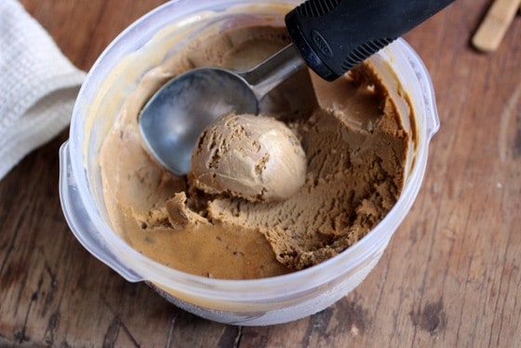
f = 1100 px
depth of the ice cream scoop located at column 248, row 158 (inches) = 19
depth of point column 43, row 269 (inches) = 21
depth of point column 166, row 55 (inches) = 21
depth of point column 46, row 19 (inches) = 23
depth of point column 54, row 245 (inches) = 21
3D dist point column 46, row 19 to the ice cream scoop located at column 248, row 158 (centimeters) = 16
